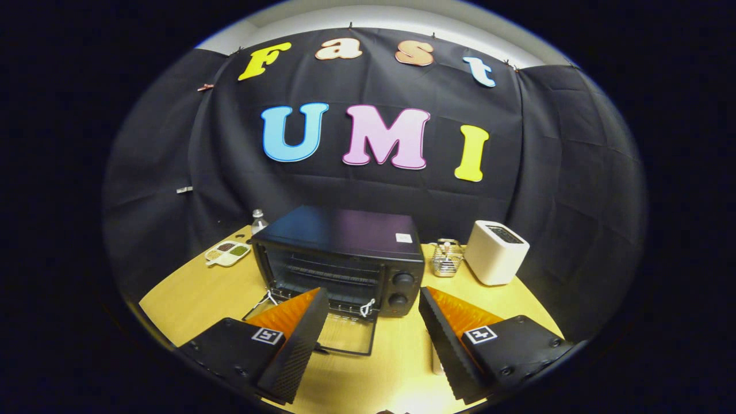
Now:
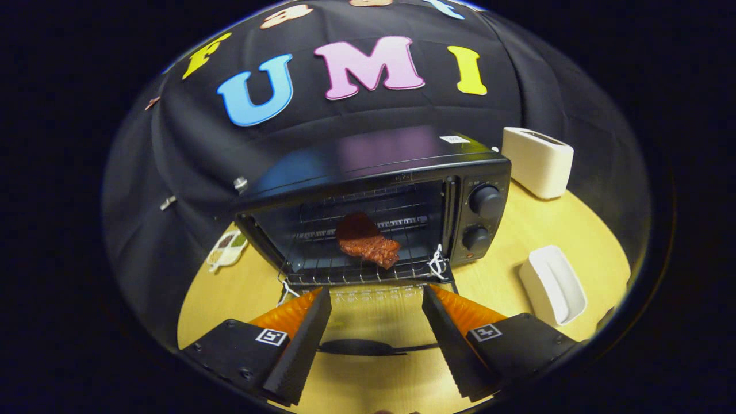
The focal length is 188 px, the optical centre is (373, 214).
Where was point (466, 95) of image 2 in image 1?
[460, 180]
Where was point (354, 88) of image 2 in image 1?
[366, 158]
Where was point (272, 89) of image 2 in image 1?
[304, 135]
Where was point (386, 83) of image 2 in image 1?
[393, 159]
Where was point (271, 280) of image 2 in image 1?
[257, 287]
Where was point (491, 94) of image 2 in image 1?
[485, 180]
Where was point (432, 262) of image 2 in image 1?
[363, 307]
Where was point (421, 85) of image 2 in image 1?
[422, 168]
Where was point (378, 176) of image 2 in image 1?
[342, 254]
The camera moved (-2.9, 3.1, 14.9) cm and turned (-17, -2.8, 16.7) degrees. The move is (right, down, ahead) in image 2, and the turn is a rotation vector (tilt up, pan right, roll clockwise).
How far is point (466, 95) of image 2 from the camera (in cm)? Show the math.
Same point in image 1: (460, 180)
Lens distortion: too large to triangulate
Estimated depth ~ 52.1 cm
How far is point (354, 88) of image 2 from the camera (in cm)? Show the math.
Same point in image 1: (366, 158)
Lens distortion: too large to triangulate
Estimated depth ~ 50.3 cm
